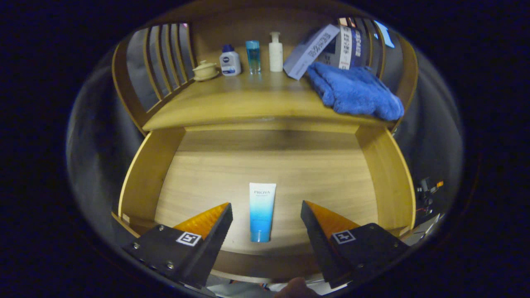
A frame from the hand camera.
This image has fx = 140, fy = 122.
the tube @ (261, 212) - width:
3.8 cm
the fluffy blue towel @ (356, 91) observed depth:
15.7 cm
closer one (the tube @ (261, 212), the small cream lidded jar @ (205, 70)):
The tube
